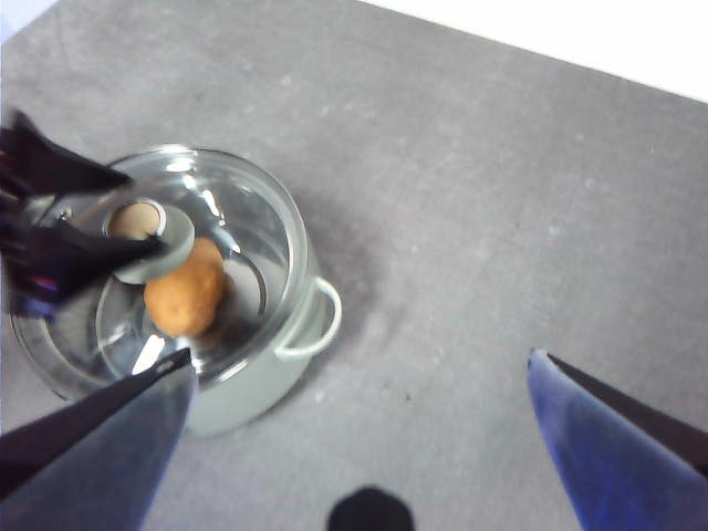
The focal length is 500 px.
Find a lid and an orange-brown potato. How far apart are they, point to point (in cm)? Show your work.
Lid: pixel (249, 216), depth: about 48.5 cm
Orange-brown potato: pixel (186, 293), depth: about 43.5 cm
Offset across the image: about 8.4 cm
Depth offset = 48.5 - 43.5 = 5.0 cm
Straight-line distance = sqrt(offset across the image^2 + depth offset^2) = sqrt(8.4^2 + 5.0^2) = 9.8 cm
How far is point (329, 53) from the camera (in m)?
0.718
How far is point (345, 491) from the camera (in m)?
0.450
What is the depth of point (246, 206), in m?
0.478
